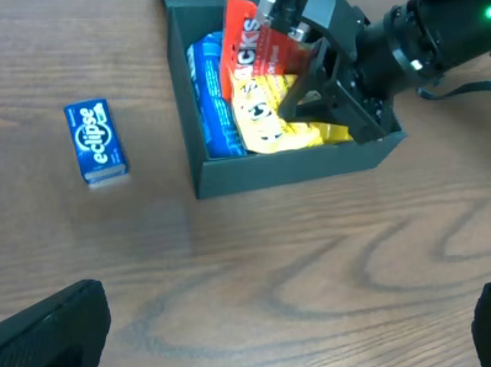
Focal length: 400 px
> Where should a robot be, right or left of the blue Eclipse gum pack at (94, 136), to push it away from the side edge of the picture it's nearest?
left
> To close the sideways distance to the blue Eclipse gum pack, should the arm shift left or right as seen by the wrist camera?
left
